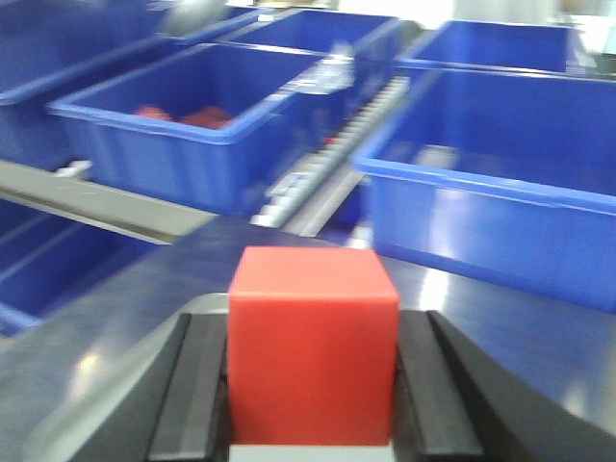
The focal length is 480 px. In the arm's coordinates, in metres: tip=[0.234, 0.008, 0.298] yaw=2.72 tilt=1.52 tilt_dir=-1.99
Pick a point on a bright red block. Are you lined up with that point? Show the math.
Bright red block: at (311, 346)
Spot straight below the gripper: (305, 335)
Error right in the picture ≈ 0.001 m
Error up in the picture ≈ -0.020 m
Picture right, in the arm's axes = (cos(yaw), sin(yaw)) = (cos(2.72), sin(2.72)) = (-0.912, 0.409)
Picture up, in the arm's axes = (-sin(yaw), cos(yaw)) = (-0.409, -0.912)
Move = error right * picture right + error up * picture up = 0.001 * (-0.912, 0.409) + (-0.020) * (-0.409, -0.912) = (0.007, 0.019) m
New position = tip + move = (0.234, 0.008) + (0.007, 0.019) = (0.241, 0.027) m
Distance to move = sqrt(0.007^2 + 0.019^2) = 0.02025 m
Lined up (within 0.02 m)? 0.02025 >= 0.02, so no
